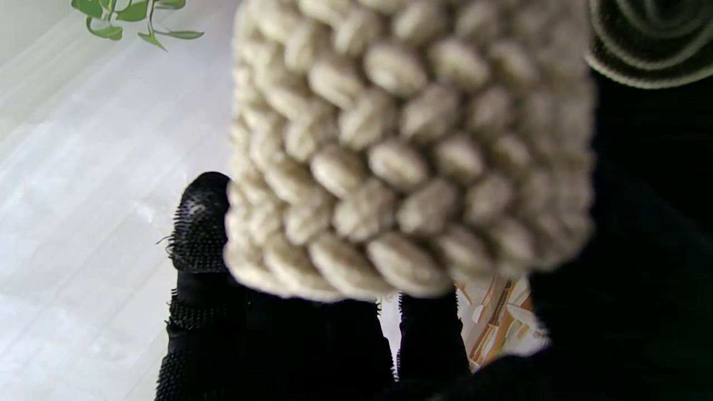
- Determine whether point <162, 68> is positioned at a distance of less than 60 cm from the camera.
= yes
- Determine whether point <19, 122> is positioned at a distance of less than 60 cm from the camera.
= yes
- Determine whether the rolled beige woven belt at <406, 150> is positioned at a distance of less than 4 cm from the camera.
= no
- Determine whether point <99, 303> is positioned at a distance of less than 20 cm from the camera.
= no
